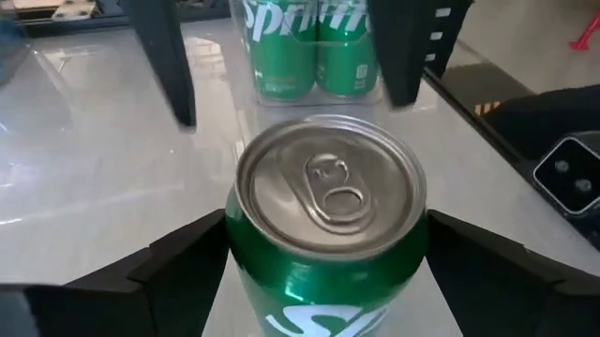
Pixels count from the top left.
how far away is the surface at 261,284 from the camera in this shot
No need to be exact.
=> Its depth is about 9 cm.
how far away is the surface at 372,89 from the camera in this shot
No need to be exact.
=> Its depth is about 33 cm.
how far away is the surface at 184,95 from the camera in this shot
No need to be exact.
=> Its depth is about 9 cm.
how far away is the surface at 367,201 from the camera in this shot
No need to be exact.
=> Its depth is about 9 cm.
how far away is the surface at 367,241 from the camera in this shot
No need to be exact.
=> Its depth is about 8 cm.
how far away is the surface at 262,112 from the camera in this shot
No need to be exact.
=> Its depth is about 31 cm.
